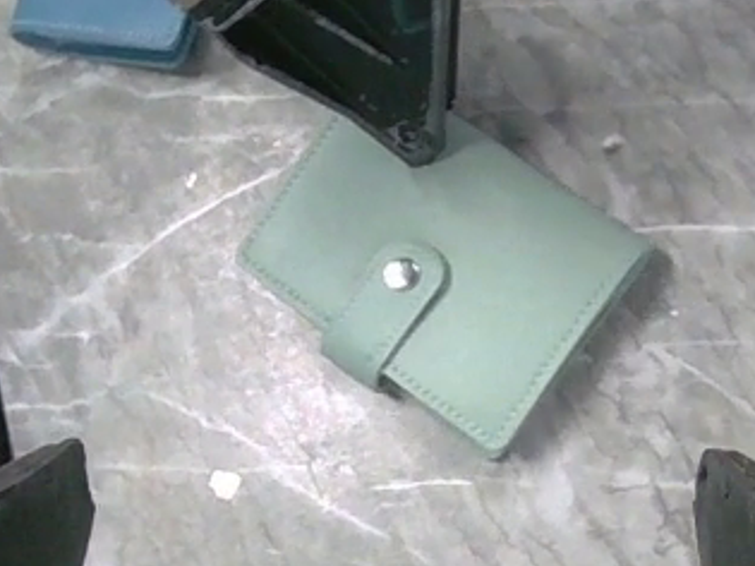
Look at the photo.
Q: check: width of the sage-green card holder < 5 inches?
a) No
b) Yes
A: b) Yes
